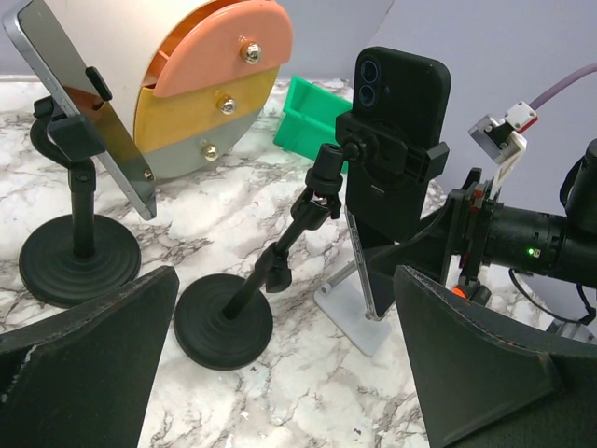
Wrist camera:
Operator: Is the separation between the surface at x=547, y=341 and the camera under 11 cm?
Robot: yes
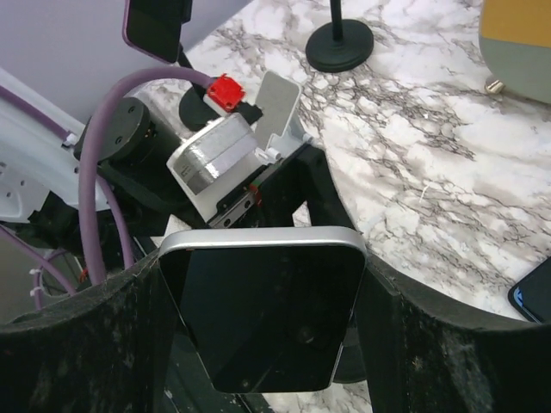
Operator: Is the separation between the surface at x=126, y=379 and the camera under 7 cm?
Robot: no
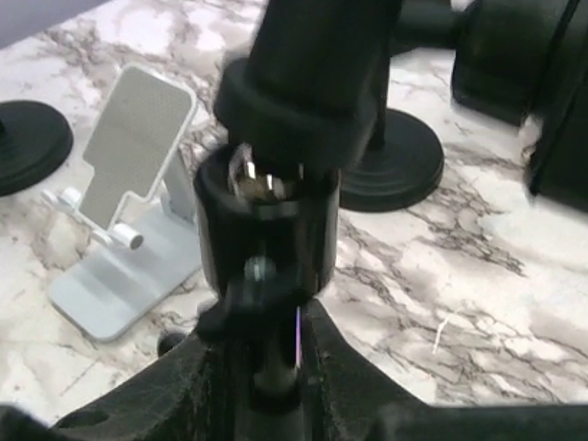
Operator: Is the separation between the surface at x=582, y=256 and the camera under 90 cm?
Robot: yes
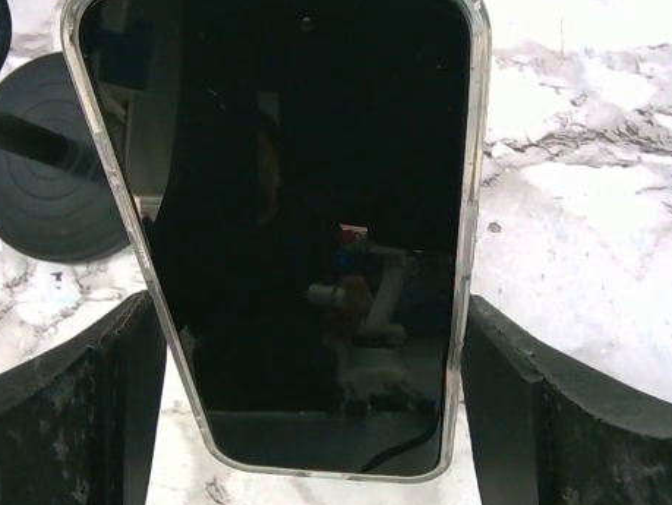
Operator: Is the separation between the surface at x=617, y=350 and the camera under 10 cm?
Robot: no
